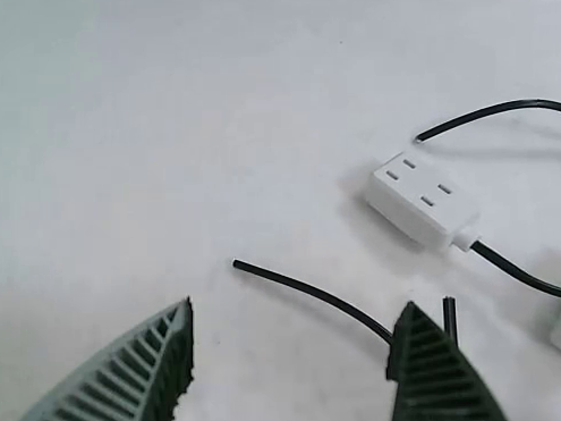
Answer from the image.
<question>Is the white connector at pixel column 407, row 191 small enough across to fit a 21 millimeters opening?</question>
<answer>No</answer>
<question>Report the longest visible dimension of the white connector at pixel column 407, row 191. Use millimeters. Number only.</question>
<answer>54</answer>
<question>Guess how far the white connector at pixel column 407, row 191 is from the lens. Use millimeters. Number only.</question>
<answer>243</answer>
